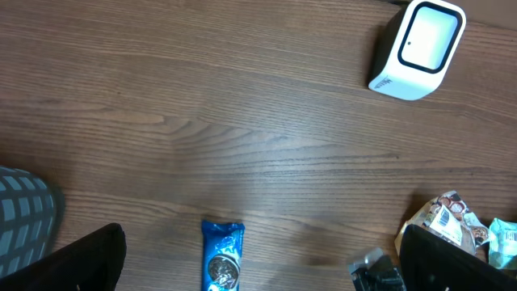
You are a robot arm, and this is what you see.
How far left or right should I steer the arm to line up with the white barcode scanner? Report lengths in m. Right: 0.226 meters
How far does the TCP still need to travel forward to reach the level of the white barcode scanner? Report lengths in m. 0.322 meters
